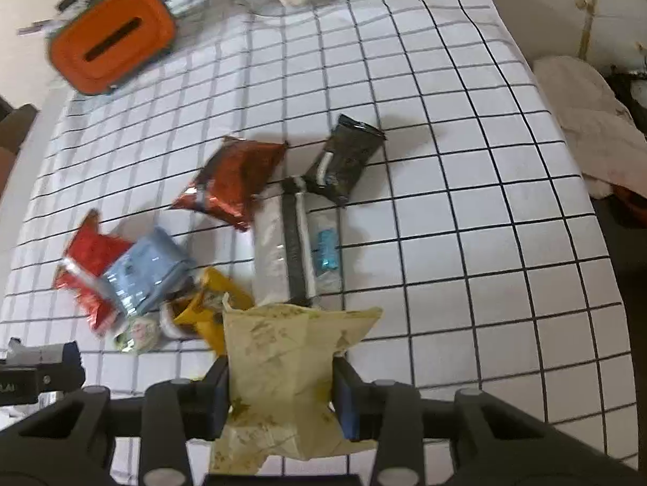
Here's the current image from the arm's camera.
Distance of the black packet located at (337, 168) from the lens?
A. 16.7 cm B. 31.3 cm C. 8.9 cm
B.
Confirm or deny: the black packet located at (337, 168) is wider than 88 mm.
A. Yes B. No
B.
